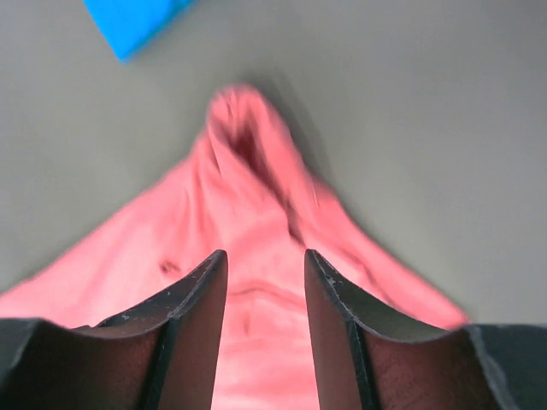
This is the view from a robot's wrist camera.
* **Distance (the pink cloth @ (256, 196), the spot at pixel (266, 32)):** 11.0 cm
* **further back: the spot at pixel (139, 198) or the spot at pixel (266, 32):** The spot at pixel (139, 198)
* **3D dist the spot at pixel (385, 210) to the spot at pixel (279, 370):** 17.0 cm
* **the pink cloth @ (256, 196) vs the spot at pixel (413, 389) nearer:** The spot at pixel (413, 389)
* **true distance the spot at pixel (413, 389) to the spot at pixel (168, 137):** 25.5 cm
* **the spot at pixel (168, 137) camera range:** 26.4 cm
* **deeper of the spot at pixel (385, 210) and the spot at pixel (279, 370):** The spot at pixel (279, 370)
